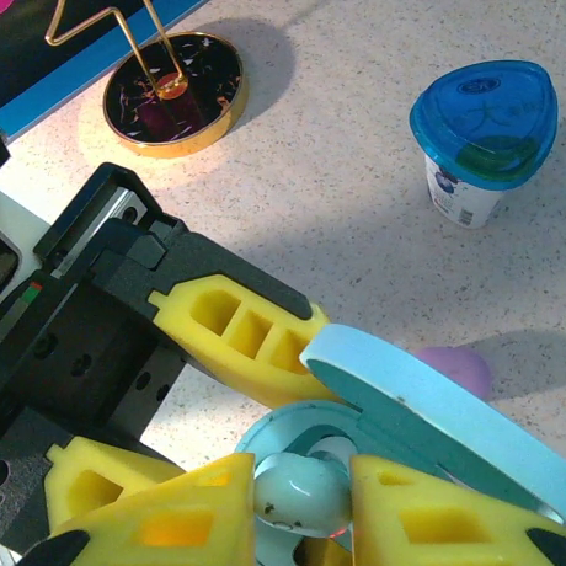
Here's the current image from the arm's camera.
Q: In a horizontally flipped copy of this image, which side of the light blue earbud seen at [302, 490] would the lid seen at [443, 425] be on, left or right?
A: left
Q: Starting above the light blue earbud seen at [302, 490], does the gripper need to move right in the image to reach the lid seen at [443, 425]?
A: yes
